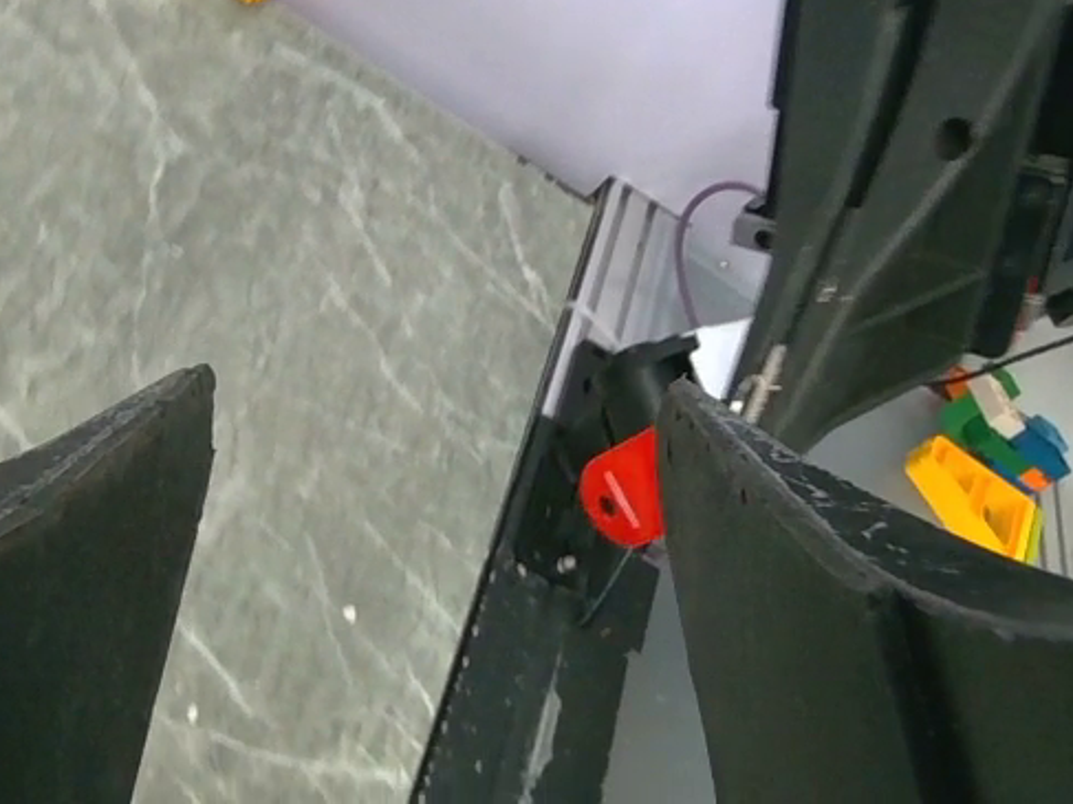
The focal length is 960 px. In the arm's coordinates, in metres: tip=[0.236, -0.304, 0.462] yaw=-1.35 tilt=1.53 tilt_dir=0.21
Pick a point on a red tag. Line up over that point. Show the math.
Red tag: at (615, 490)
Going straight down, the gripper lands at: (76, 794)
Error right in the picture ≈ 0.066 m
Error up in the picture ≈ 0.017 m
Picture right, in the arm's axes = (cos(yaw), sin(yaw)) = (cos(-1.35), sin(-1.35)) = (0.219, -0.976)
Picture up, in the arm's axes = (-sin(yaw), cos(yaw)) = (0.976, 0.219)
Move = error right * picture right + error up * picture up = 0.066 * (0.219, -0.976) + 0.017 * (0.976, 0.219) = (0.031, -0.061) m
New position = tip + move = (0.236, -0.304) + (0.031, -0.061) = (0.267, -0.365) m
Length of the move = sqrt(0.031^2 + (-0.061)^2) = 0.068 m
Lined up before moving (within 0.02 m)? 0.068 >= 0.02, so no
